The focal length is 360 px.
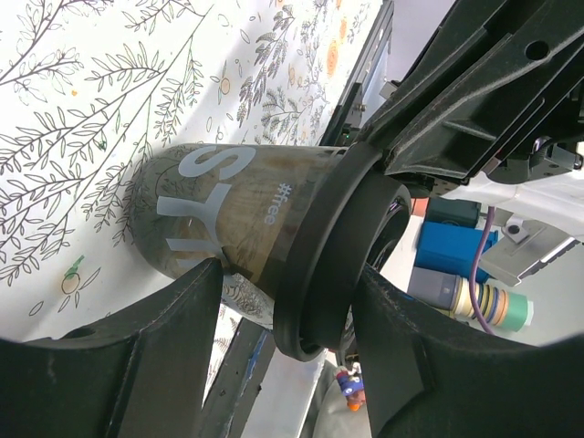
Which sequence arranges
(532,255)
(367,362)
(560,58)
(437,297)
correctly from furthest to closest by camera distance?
(437,297) → (532,255) → (560,58) → (367,362)

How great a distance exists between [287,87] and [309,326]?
0.220 metres

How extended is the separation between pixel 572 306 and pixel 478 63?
3.074 meters

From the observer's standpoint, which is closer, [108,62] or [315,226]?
[315,226]

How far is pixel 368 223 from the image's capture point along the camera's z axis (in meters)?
0.114

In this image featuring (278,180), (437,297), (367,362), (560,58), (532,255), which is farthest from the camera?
(437,297)

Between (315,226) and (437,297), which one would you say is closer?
(315,226)

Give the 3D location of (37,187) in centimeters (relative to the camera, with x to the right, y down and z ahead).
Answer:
(-8.3, -1.2, 11.9)

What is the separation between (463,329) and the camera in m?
0.074

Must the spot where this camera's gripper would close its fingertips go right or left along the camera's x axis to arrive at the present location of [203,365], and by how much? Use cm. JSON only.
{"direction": "left", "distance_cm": 2.5}

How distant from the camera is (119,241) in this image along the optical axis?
0.159 m

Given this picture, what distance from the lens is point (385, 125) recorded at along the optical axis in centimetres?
14.9

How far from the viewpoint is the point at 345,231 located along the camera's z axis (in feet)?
0.371

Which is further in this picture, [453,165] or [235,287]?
[453,165]

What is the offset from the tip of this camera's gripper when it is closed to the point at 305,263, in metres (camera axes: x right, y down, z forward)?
(0.008, -0.006, -0.040)

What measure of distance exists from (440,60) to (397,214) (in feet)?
0.235

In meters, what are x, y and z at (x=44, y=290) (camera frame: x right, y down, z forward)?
(-0.089, 0.025, 0.130)

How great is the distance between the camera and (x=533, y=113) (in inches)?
7.13

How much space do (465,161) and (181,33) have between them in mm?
153

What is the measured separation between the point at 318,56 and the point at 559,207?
0.315m

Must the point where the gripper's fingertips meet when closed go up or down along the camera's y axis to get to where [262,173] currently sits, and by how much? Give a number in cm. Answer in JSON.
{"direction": "up", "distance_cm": 3.6}

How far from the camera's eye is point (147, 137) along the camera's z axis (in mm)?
160

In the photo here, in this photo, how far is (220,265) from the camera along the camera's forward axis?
0.458ft

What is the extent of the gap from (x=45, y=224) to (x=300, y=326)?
0.096m

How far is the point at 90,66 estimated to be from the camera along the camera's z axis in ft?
0.416

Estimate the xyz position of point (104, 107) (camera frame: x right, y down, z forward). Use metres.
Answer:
(-0.069, -0.044, 0.136)

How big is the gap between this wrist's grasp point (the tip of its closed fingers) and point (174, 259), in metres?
0.045
